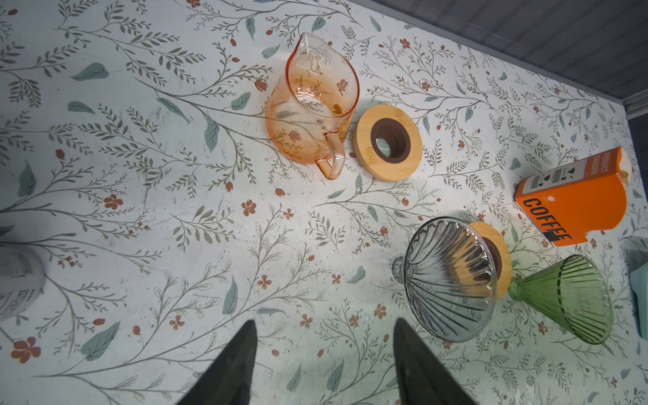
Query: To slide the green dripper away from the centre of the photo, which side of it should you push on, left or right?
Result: left
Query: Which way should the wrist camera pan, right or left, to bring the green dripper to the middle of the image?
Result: right
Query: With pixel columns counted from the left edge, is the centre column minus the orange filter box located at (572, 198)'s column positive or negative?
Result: negative
